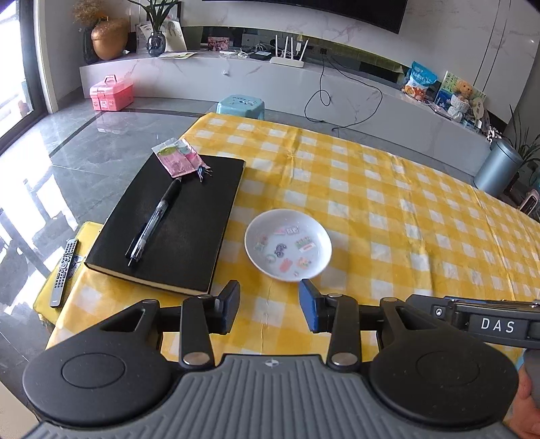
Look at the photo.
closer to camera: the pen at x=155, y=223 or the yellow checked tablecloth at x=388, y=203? pen
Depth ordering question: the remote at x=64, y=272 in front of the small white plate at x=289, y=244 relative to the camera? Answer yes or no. No
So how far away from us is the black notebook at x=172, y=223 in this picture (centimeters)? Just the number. 25.6
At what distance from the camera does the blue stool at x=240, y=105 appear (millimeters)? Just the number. 1103
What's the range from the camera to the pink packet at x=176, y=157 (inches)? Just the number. 12.7
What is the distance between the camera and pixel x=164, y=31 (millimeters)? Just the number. 1185
